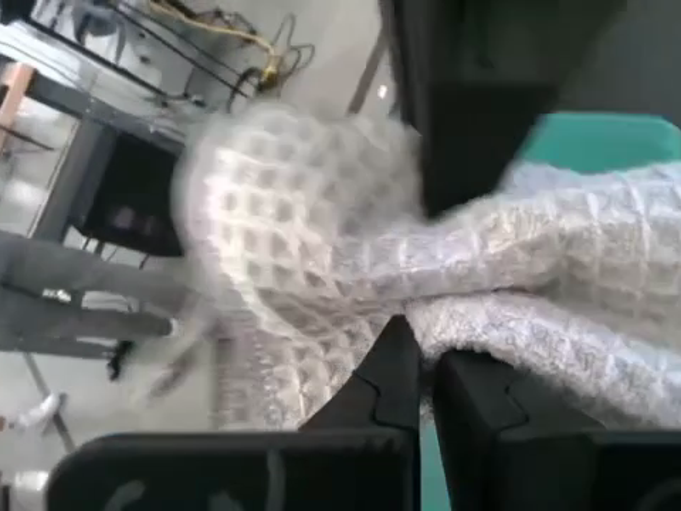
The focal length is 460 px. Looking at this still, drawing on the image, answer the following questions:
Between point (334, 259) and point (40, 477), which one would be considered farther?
point (40, 477)

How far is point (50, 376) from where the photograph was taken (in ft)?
10.053

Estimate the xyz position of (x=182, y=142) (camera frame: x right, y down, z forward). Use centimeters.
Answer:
(-80.6, -58.0, 244.0)

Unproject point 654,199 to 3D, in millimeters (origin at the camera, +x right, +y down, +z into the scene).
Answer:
(54, -10, 74)

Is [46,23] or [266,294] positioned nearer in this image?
[266,294]

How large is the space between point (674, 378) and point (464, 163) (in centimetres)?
5.4

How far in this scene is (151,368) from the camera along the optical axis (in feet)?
7.597

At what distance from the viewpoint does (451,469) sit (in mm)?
79

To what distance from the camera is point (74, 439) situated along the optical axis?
2.621m

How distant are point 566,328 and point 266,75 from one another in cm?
247.0

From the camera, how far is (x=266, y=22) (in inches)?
99.76

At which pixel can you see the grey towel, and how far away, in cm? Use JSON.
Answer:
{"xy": [451, 324], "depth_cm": 8.1}

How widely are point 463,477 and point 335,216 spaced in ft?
0.168

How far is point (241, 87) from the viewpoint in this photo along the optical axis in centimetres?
246.8

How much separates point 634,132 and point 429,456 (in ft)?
0.779

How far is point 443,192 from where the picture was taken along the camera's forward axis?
0.098 meters

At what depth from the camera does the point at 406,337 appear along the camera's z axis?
9.0 centimetres

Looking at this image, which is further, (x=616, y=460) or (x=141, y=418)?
(x=141, y=418)
